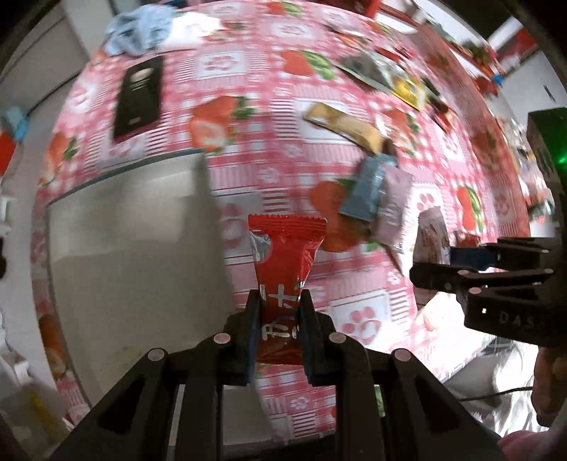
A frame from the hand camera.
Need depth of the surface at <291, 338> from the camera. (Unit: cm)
10.6 cm
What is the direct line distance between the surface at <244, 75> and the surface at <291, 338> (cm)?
30.9 cm
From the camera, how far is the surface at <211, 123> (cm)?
21.8 cm
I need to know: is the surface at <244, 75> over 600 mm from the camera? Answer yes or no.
no
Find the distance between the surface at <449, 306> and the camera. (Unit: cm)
23.2 cm
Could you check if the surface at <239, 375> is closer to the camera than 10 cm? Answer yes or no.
yes
